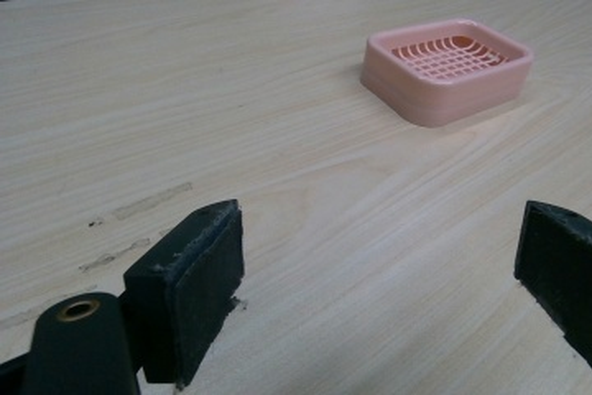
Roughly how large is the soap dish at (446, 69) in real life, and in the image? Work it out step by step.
Physical size ≈ 12.7 cm
Edge pixels: (365, 85), (532, 59)
Size in pixels = √((532 − 365)² + (85 − 59)²) = 169 px
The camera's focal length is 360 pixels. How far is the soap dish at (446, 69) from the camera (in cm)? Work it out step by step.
Depth = focal length × physical size / size in pixels = 360 × 12.7 / 169 = 27.1 cm
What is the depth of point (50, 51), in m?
0.272
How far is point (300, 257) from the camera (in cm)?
17.2
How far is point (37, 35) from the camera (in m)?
0.286
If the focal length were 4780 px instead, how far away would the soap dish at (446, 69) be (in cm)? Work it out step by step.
Depth = focal length × physical size / size in pixels = 4780 × 12.7 / 169 = 359.2 cm
